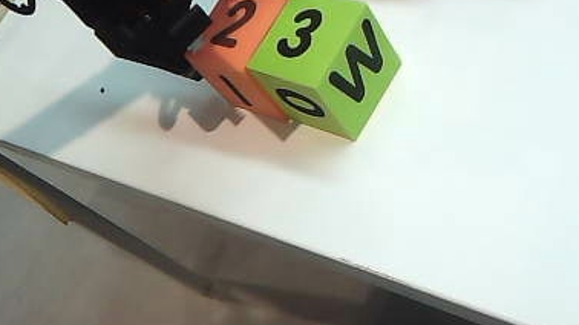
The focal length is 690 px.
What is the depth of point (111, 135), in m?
0.48
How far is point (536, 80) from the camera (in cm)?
32.9
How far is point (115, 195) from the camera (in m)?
1.64
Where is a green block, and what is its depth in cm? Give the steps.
Pixel: (327, 62)
Edges: (273, 25), (382, 96)
Span in pixels = √((382 − 273)² + (96 − 25)²) = 130 px
True span ≈ 6.8 cm
Distance = focal length × true span / span in pixels = 690 × 6.8 / 130 = 36.1 cm
